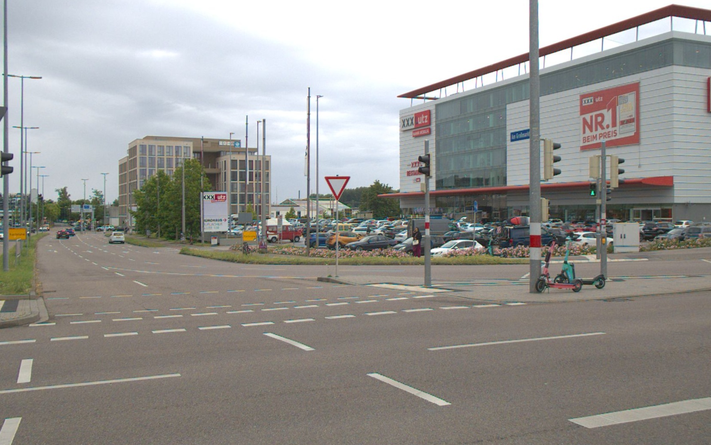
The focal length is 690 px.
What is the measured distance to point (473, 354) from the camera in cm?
811

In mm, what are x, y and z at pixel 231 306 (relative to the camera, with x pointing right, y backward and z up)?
(-2594, -14585, -1675)

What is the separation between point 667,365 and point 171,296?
12.7m

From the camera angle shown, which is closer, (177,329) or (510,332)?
(510,332)

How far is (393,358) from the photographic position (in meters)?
8.02

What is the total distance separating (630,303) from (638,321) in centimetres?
241

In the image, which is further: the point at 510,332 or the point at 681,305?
the point at 681,305

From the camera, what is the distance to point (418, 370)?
24.3 feet

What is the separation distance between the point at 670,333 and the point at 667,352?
4.83 ft

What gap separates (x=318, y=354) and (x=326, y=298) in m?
6.89

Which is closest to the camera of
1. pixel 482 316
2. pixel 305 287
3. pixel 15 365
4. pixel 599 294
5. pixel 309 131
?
pixel 15 365

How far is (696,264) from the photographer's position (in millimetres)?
23680

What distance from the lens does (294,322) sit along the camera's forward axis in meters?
11.5

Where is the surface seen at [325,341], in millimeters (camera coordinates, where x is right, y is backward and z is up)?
(-409, -9333, -1515)

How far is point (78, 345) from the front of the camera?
983 centimetres

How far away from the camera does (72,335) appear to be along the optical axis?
10940 mm

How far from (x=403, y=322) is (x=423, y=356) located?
279 cm

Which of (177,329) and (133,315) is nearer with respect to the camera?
(177,329)

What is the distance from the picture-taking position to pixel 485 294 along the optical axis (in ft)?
48.0

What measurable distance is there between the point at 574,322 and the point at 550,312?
127cm

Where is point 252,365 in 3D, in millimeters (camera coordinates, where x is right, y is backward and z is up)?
(-1177, -7939, -1552)

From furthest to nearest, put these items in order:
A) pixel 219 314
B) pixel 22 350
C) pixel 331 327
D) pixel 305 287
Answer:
pixel 305 287 > pixel 219 314 > pixel 331 327 > pixel 22 350

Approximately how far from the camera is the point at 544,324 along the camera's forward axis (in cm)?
1036
